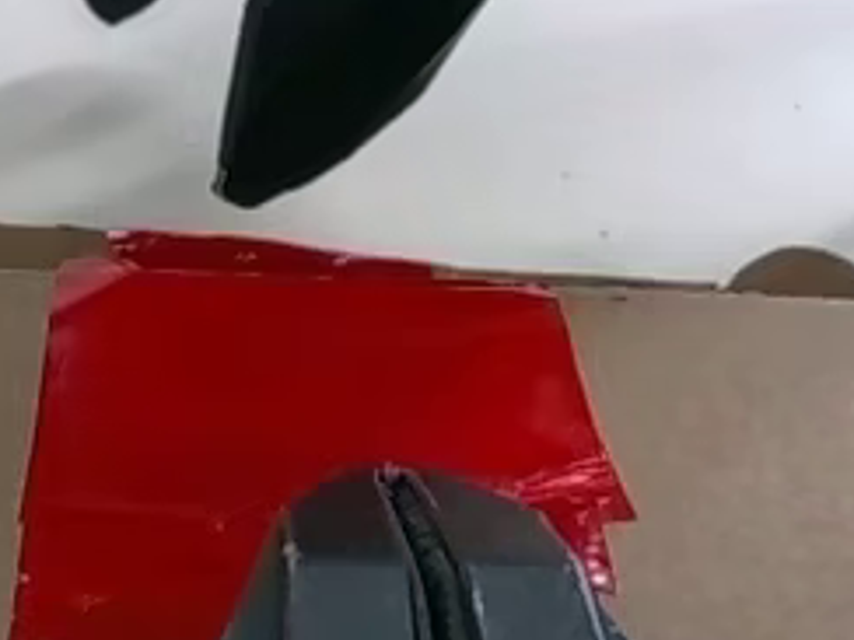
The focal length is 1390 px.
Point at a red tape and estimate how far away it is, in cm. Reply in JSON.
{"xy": [292, 445], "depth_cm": 11.8}
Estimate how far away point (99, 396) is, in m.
0.12
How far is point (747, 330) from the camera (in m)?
0.14
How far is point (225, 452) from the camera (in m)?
0.12
